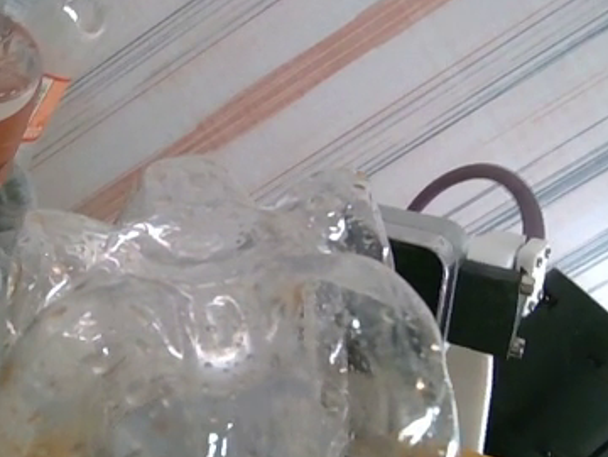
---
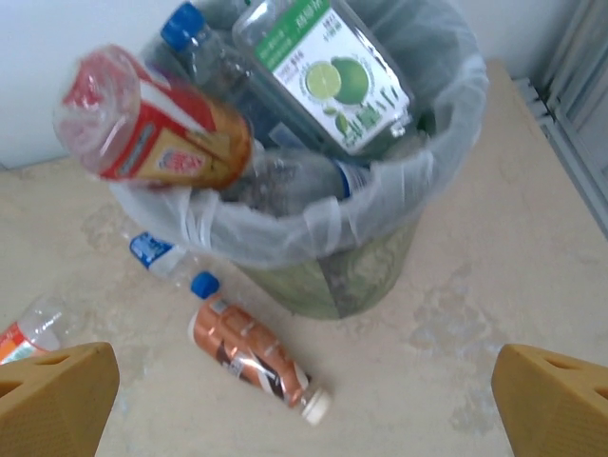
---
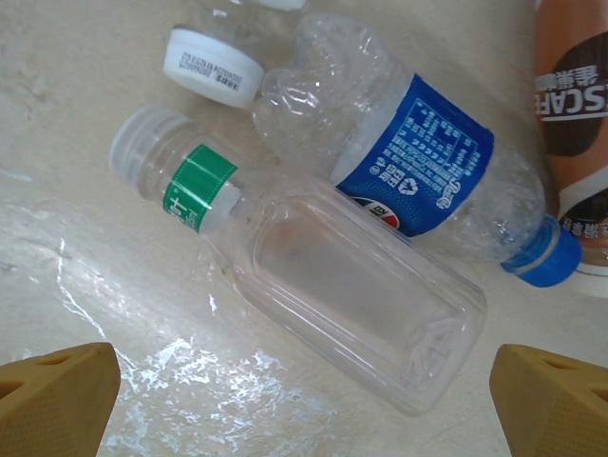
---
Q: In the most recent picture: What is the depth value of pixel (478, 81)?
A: Roughly 0.190 metres.
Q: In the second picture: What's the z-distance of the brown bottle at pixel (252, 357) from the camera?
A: Looks like 0.366 metres.
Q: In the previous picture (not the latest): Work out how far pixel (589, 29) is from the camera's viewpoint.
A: The depth is 0.473 metres.
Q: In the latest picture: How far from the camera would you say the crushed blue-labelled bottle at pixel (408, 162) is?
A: The crushed blue-labelled bottle at pixel (408, 162) sits about 0.137 metres away.
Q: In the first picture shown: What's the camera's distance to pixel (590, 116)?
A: Maybe 0.655 metres.
